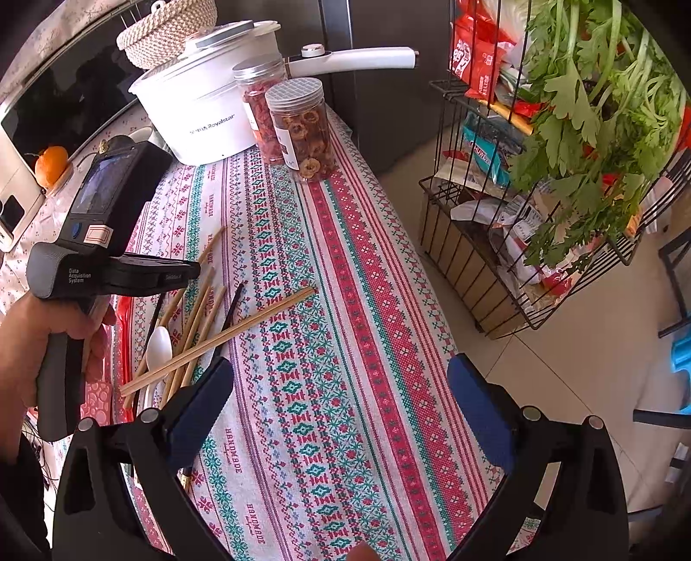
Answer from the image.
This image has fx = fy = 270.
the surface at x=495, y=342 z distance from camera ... 498 millimeters
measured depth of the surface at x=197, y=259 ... 274 millimeters
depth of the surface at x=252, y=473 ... 172 millimeters
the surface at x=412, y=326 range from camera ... 211 millimeters
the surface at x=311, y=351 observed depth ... 217 millimeters
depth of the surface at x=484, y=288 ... 391 millimeters
